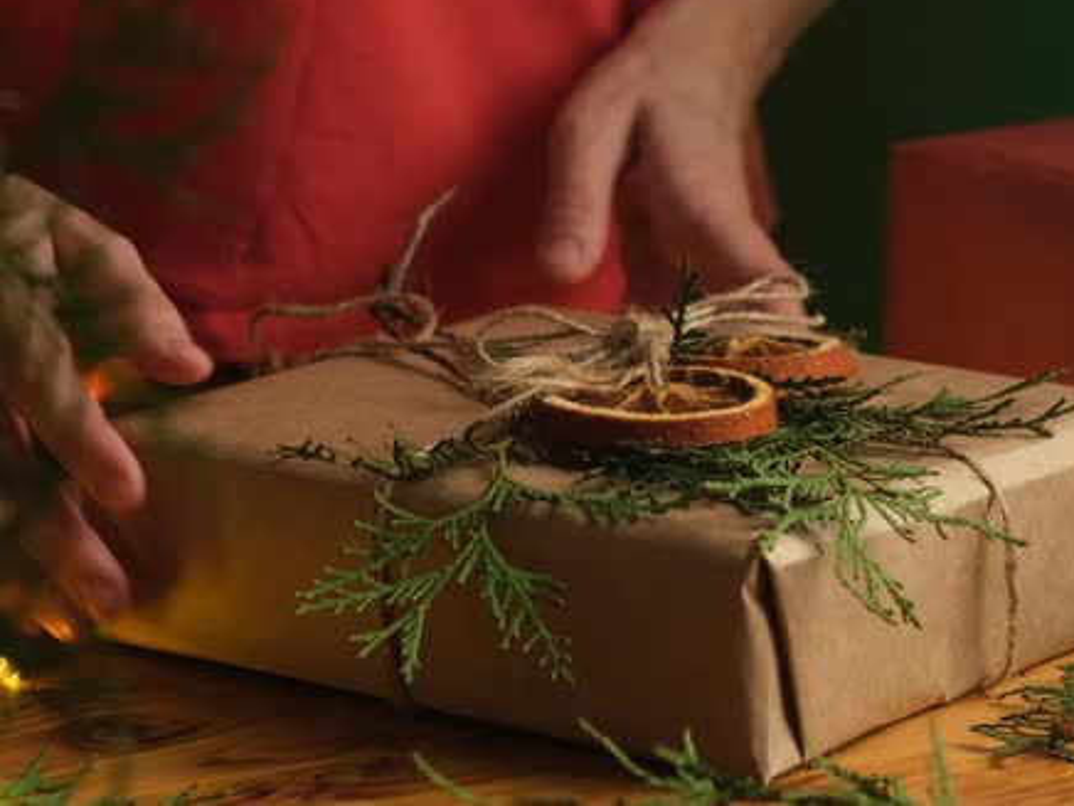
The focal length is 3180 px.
Q: the depth at the brown paper gift at x=646, y=575?
(A) 80.6 cm
(B) 158.8 cm
A: A
Q: Please tell me the depth of the dried citrus slice at x=666, y=412 as seen from the camera.
(A) 180.6 cm
(B) 41.0 cm
(C) 19.5 cm
(D) 86.1 cm
A: D
Q: What's your best estimate of how long the dried citrus slice at x=666, y=412 is?
(A) 6.3 cm
(B) 3.4 cm
A: A
Q: From the image, estimate how long the green evergreen sprig at x=755, y=476 really is.
(A) 20.6 cm
(B) 37.3 cm
A: A
Q: Any idea how far the green evergreen sprig at x=755, y=476 is from the dried citrus slice at x=666, y=412?
(A) 8.6 cm
(B) 2.3 cm
(C) 16.5 cm
(D) 4.5 cm
A: D
